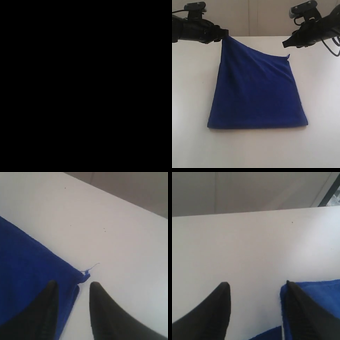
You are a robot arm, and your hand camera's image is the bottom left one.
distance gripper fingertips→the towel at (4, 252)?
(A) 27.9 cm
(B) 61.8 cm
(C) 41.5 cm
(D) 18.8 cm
D
